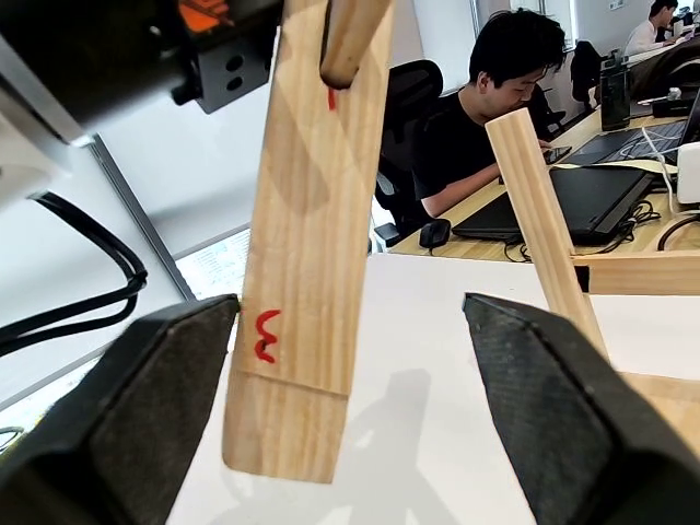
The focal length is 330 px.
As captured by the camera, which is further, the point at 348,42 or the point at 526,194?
the point at 526,194

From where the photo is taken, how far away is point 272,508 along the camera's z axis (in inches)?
11.15

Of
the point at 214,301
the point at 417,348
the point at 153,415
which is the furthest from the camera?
the point at 417,348

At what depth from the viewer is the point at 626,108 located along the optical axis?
3.306 ft

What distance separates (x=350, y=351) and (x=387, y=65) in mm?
94

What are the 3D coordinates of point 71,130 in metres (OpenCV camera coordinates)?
(-0.089, -0.049, 0.106)

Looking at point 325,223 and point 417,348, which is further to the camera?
point 417,348

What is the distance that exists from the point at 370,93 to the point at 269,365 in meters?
0.09

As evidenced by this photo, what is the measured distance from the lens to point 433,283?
528 mm

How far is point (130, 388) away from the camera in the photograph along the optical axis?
0.06 metres

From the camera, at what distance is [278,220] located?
103 mm

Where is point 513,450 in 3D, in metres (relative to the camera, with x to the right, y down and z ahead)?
(0.037, 0.038, 0.074)

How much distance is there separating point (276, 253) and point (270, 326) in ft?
0.07

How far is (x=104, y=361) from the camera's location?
62mm

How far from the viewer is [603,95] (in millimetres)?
1024

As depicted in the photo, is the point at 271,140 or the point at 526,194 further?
the point at 526,194

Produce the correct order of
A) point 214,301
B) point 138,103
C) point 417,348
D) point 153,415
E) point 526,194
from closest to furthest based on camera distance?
1. point 153,415
2. point 214,301
3. point 138,103
4. point 526,194
5. point 417,348

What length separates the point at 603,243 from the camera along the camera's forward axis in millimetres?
485

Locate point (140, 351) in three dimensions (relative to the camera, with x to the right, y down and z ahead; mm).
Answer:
(-39, 13, 63)

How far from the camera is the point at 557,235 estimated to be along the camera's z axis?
19.9 centimetres

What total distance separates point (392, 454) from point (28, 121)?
306mm

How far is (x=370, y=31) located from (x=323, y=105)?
2.4cm

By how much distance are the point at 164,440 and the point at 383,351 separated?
1.201 feet
